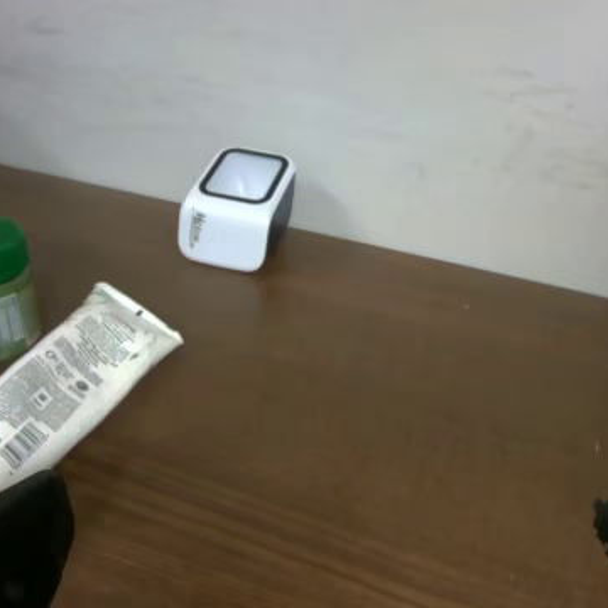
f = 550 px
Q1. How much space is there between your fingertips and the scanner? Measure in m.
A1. 0.449 metres

